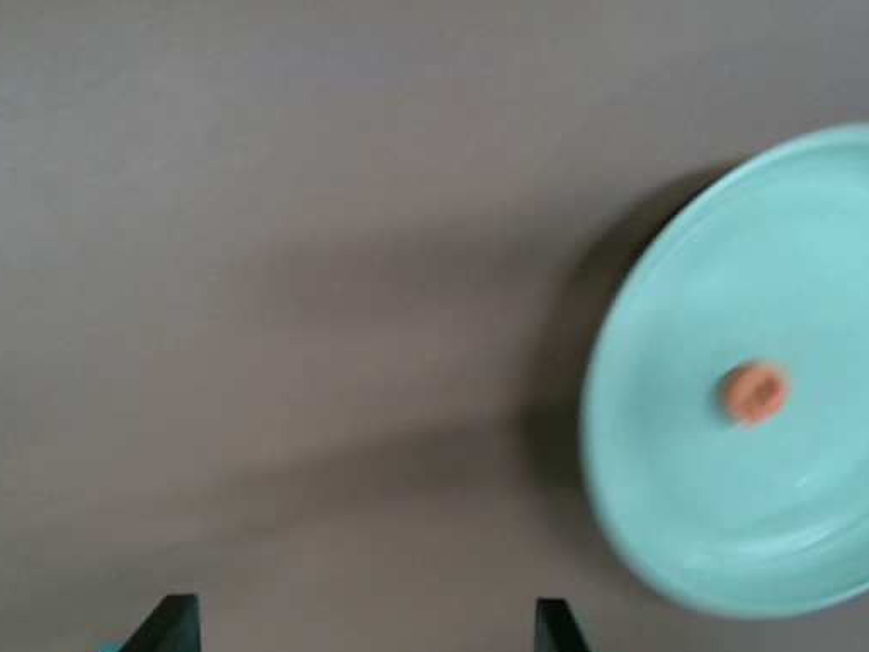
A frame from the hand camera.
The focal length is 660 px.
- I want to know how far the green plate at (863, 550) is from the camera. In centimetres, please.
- ~29.5 centimetres
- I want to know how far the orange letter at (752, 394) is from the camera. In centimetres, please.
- ~27.0 centimetres
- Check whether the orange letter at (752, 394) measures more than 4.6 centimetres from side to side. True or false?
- false
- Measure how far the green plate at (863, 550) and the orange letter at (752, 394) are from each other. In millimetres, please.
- ~98 millimetres
